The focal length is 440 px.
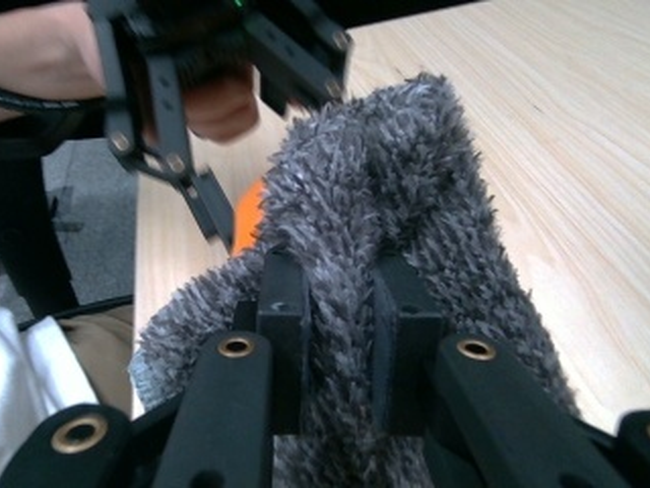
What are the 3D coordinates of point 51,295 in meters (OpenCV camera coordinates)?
(-0.333, 0.063, 0.509)

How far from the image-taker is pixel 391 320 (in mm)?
73

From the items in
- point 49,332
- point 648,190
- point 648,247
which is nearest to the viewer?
point 648,247

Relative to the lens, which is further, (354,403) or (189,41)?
(189,41)

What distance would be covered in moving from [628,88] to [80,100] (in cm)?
44.7

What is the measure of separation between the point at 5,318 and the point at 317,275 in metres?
0.38

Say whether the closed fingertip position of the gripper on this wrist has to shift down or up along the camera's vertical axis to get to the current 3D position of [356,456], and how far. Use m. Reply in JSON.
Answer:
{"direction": "down", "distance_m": 0.033}

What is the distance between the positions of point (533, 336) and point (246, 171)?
0.30 metres

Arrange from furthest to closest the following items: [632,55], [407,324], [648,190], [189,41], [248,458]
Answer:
1. [632,55]
2. [648,190]
3. [189,41]
4. [407,324]
5. [248,458]

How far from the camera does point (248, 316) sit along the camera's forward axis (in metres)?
0.08

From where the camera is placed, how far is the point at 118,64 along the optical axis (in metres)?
0.16

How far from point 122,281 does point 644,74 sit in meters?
1.16

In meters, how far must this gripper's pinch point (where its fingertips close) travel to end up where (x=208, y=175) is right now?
0.07

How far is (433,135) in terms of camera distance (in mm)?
77

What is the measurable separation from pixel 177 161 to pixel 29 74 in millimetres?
199

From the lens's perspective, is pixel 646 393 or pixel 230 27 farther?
pixel 646 393

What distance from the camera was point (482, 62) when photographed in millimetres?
453

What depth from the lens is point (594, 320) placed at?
254 mm

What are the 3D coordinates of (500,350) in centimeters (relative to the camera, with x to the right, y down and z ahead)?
(2.7, 1.6, 7.0)

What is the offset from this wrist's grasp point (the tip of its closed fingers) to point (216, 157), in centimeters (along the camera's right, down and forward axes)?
(-9.3, -8.1, 26.4)

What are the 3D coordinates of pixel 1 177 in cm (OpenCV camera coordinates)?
(-30.3, -6.2, 38.5)

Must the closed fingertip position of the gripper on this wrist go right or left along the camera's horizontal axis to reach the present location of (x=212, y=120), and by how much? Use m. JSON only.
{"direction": "left", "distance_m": 0.057}

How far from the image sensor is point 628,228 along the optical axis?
0.971ft

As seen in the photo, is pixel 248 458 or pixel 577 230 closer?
pixel 248 458

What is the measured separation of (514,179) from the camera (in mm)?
334

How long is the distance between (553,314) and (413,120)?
221 millimetres

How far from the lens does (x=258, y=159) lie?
0.37 m
